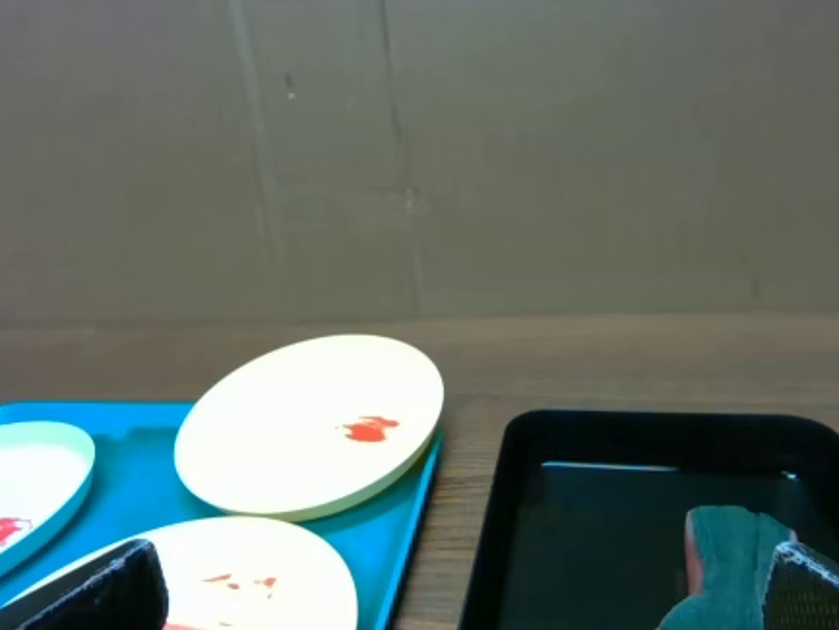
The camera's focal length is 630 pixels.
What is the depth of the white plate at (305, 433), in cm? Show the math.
Actual size ~ 18.3 cm
Edge pixels: (178, 473), (441, 385)
Apparent size = sqrt((441 - 178)**2 + (473 - 385)**2) = 277 px
Distance from the camera = focal length * actual size / apparent size = 630 * 18.3 / 277 = 41.6 cm
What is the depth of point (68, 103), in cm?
62.2
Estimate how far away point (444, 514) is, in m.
0.380
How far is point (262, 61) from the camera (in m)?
0.572
